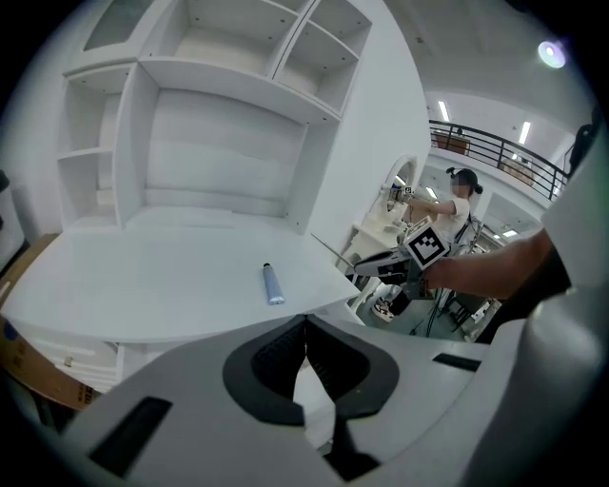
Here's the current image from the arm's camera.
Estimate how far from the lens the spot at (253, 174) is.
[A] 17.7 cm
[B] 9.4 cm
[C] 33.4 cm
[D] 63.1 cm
D
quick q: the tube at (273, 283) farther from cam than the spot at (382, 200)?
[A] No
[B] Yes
A
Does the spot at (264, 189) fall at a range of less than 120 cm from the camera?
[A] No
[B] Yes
B
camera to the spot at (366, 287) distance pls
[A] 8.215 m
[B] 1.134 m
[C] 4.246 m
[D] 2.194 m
B
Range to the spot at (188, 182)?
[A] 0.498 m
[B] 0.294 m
A
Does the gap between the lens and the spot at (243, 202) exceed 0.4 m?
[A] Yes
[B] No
A
